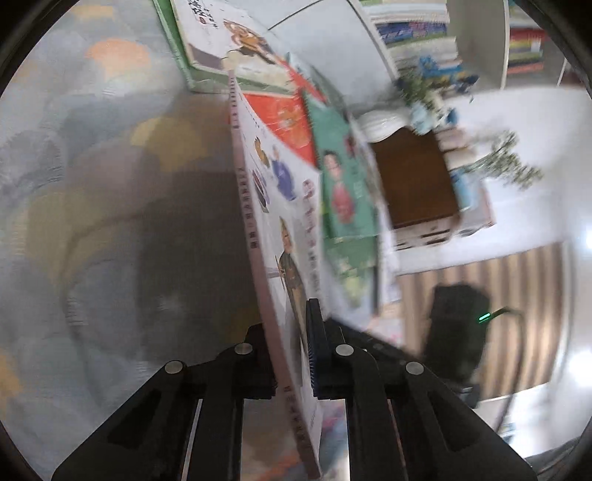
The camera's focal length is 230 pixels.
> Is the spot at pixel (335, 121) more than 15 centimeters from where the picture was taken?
Yep.
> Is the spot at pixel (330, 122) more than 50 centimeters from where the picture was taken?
Nope.
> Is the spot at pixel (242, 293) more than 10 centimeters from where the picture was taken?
Yep.
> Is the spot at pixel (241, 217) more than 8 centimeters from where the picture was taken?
Yep.
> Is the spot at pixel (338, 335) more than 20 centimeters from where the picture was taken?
Nope.
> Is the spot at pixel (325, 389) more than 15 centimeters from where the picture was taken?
Nope.
